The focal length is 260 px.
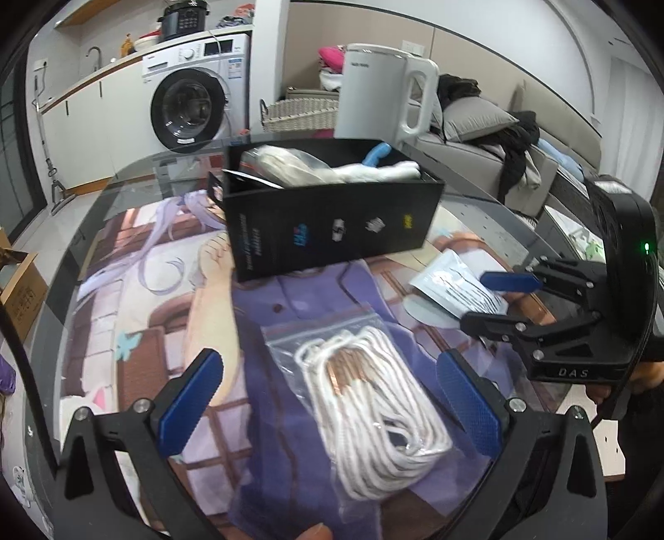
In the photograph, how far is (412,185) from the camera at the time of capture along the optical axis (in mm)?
182

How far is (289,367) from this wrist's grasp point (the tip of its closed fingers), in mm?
28

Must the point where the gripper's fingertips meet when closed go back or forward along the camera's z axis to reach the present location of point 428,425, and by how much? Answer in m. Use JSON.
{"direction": "back", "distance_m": 0.023}

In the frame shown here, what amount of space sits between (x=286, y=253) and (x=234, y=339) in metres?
0.073

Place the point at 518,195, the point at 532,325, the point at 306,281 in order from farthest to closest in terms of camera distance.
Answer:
1. the point at 518,195
2. the point at 306,281
3. the point at 532,325

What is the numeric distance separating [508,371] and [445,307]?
7.5 cm

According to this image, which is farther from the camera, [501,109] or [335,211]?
[501,109]

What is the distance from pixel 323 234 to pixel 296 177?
4.7 centimetres

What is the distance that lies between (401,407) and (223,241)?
202 mm

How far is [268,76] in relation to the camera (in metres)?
0.968

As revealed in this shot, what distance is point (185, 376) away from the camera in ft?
0.260

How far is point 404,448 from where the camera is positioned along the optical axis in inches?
3.87

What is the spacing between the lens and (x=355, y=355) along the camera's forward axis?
0.453ft

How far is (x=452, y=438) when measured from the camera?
118 mm

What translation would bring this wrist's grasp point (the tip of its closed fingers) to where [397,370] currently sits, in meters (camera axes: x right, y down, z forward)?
(0.038, 0.018, 0.003)

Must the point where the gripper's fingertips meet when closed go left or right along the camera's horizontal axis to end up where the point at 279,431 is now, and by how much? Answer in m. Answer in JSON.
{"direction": "left", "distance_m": 0.027}

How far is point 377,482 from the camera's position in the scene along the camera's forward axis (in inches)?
3.42

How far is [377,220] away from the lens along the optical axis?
0.642ft

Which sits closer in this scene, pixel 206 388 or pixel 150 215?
pixel 206 388

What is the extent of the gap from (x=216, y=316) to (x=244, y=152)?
16.3 centimetres

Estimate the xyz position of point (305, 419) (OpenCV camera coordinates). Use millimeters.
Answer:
(-14, 79, 125)

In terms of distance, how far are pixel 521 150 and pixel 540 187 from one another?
0.360 meters

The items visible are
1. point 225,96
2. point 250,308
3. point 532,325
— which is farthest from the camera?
point 225,96

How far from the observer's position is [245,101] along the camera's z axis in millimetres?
1042

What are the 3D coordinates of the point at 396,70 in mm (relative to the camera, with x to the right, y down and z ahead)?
(118, -369, 336)

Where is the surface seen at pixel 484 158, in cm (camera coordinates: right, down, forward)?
(85.7, -65.5, 112.1)

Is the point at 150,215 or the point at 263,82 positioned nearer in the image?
the point at 150,215
